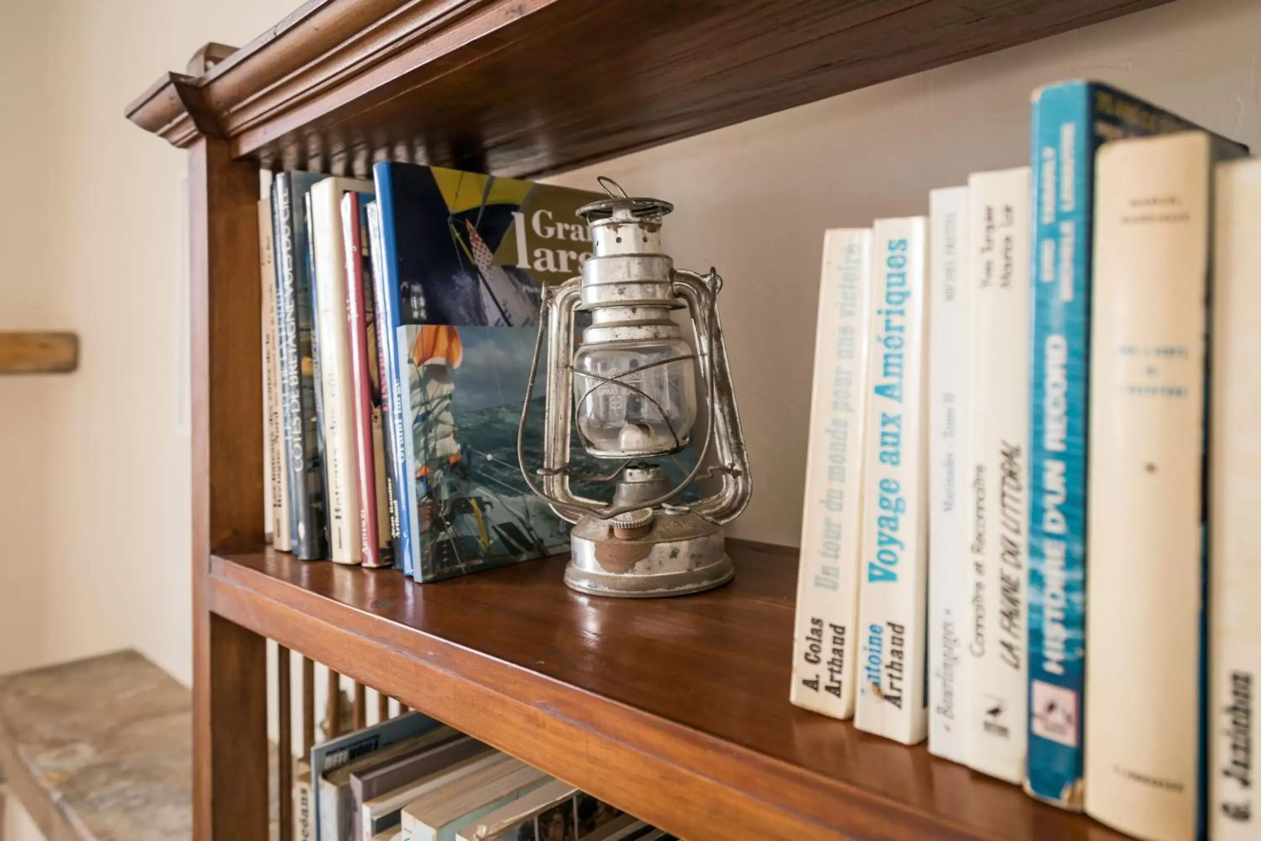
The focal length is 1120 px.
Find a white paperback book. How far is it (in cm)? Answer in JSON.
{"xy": [999, 474], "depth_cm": 40.6}
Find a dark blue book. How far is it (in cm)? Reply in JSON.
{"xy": [1066, 414], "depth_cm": 39.0}
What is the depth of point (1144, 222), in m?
0.37
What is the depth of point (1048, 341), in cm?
39.3
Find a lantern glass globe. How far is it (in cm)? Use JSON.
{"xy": [634, 398], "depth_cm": 64.0}
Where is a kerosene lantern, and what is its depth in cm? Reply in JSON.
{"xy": [638, 413], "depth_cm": 64.2}
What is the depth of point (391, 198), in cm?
65.2
